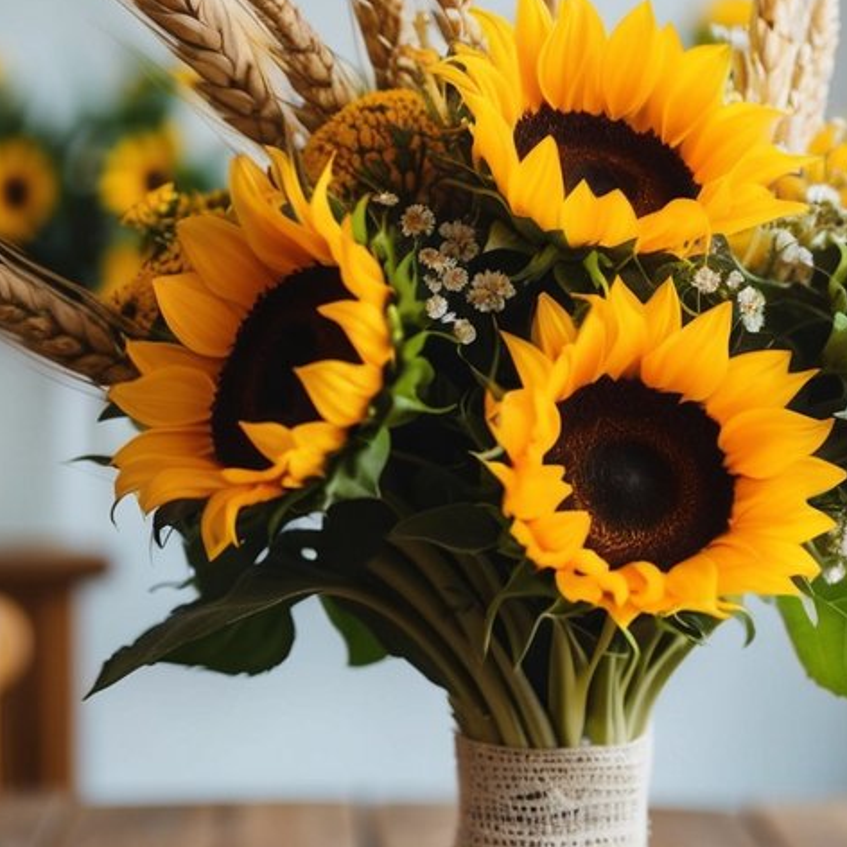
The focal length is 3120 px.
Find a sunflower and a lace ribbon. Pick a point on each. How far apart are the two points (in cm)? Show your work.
Sunflower: at (255, 356), depth ~ 92.1 cm
Lace ribbon: at (551, 806), depth ~ 99.8 cm
Gap across the image ~ 16.4 cm
Depth gap = 99.8 - 92.1 = 7.7 cm
Straight-line distance = sqrt(gap across the image**2 + depth gap**2) = sqrt(16.4**2 + 7.7**2) = 18.1 cm
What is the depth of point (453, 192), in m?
0.936
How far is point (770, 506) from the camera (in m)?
0.902
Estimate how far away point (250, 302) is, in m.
0.922
